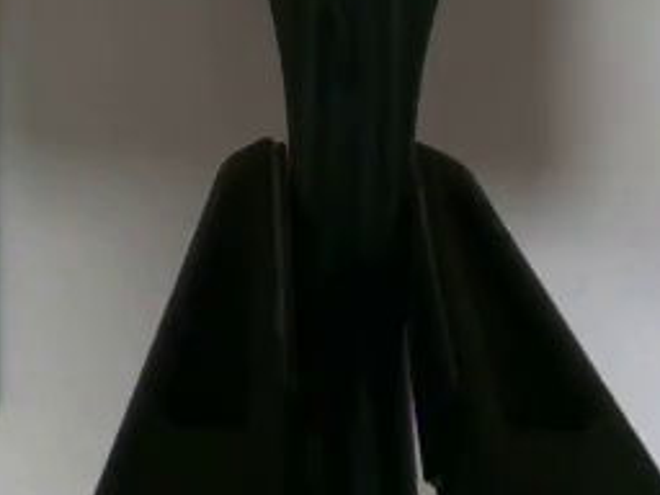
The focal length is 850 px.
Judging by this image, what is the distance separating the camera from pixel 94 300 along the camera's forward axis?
0.171 meters

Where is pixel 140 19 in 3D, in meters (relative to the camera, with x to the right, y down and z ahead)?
(-0.036, -0.043, 0.156)

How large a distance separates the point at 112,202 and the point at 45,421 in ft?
0.163

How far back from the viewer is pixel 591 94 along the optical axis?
0.167m

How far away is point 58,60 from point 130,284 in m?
0.047

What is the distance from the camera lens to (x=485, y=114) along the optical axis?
0.549 ft

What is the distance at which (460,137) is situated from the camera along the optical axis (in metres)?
0.168

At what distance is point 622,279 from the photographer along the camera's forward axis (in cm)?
17.8

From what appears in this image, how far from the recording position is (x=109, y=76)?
0.159 meters

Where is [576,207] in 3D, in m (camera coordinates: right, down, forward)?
(0.049, -0.008, 0.174)

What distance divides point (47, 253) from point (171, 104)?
0.040 metres

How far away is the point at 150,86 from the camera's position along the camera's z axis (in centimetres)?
16.0

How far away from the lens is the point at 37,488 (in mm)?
181

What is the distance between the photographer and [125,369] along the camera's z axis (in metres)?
0.174

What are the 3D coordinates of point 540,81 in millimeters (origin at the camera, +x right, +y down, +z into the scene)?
(41, -33, 166)
